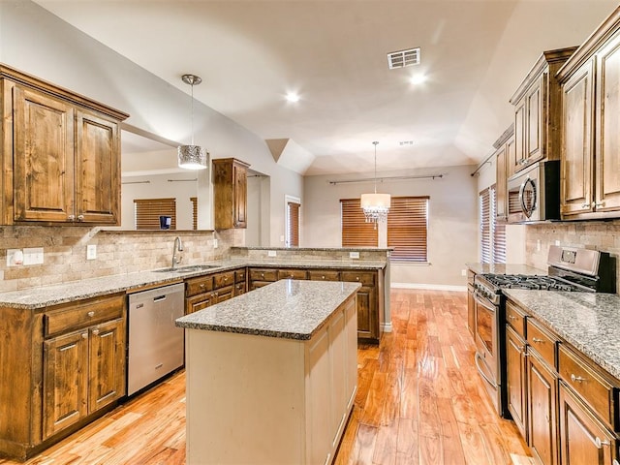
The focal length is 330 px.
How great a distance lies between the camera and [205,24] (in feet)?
8.73

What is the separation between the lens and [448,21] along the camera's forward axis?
2613 mm

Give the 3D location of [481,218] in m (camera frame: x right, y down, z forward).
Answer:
(3.53, -0.29, 6.69)

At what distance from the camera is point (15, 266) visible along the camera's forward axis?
7.48ft

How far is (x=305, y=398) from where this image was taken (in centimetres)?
142

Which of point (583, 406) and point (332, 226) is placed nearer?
point (583, 406)

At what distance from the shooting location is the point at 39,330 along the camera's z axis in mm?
1935

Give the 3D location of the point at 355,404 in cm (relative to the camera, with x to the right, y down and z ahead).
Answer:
(35, 134, 253)

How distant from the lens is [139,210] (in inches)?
164

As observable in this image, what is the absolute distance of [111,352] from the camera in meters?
2.39

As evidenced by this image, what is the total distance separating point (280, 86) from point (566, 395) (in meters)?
3.70

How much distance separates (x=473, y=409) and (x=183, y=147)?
139 inches

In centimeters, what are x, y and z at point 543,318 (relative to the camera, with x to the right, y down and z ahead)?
(113, 42, 158)

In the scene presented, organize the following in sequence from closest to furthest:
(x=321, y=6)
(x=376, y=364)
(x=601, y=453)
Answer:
(x=601, y=453), (x=321, y=6), (x=376, y=364)

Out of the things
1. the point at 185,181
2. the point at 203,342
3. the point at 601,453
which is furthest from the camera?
the point at 185,181

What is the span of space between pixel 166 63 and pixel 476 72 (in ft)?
10.5

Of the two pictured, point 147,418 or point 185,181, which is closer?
point 147,418

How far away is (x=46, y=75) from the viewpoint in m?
2.47

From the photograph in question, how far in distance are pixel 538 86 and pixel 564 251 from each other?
4.15ft

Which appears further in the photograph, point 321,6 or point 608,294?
point 321,6

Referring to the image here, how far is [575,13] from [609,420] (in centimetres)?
244

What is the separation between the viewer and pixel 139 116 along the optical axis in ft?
11.0

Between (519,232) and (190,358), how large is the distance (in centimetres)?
416
